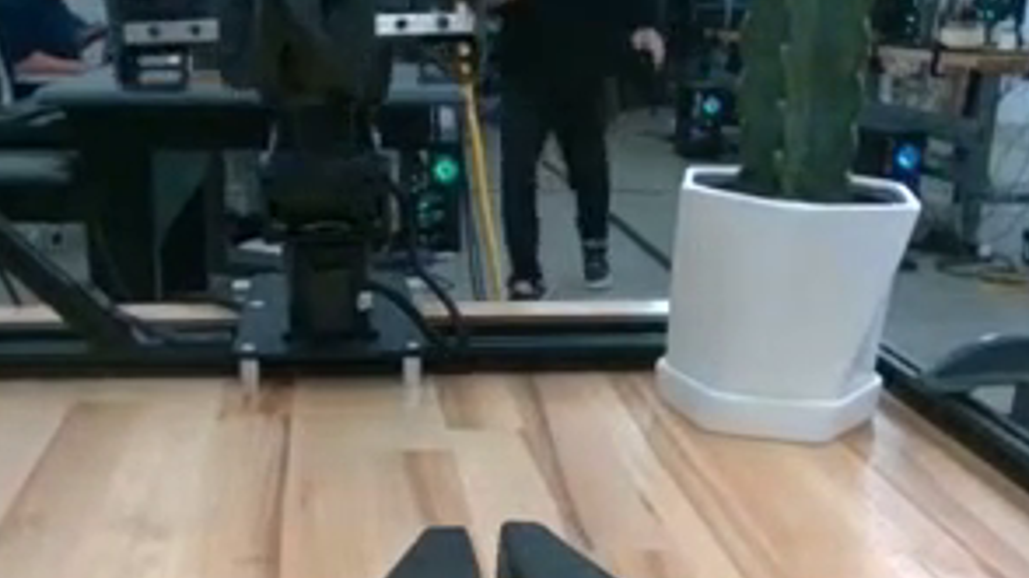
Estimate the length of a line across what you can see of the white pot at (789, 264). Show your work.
Real size ≈ 13.4 cm
Edge pixels: (771, 435), (799, 205)
Size in pixels = √((799 − 771)² + (435 − 205)²) = 232 px
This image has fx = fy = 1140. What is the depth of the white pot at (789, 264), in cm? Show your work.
Distance from the camera = focal length × real size / size in pixels = 1140 × 13.4 / 232 = 65.8 cm
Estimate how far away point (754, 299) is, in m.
0.64
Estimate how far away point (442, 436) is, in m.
0.67
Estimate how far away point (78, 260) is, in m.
1.27
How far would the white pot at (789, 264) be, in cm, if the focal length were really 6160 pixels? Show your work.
Distance from the camera = focal length × real size / size in pixels = 6160 × 13.4 / 232 = 355.8 cm
